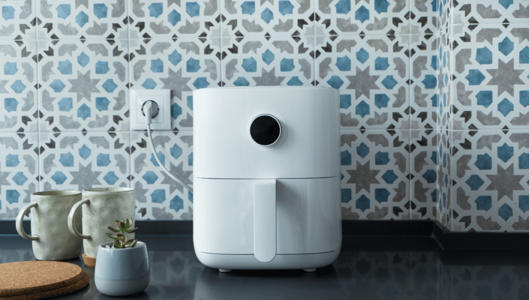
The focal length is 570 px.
distance camera the white ceramic planter
Round it.
Answer: 0.82 meters
distance camera the white outlet plate
Round it.
Answer: 1.16 meters
distance camera the white power cord
Round it.
Answer: 1.14 meters
distance camera the speckled glazed mug near (102, 215)
Round it.
Answer: 0.96 meters
distance camera the white air fryer
Round it.
Answer: 0.89 meters
distance camera the air fryer drawer
Round it.
Answer: 0.89 meters
How much distance separates the camera from the spot at (77, 118)? Round it.
Answer: 1.18 meters
Let me know the depth of the spot at (26, 145). Round it.
Answer: 1.18 meters
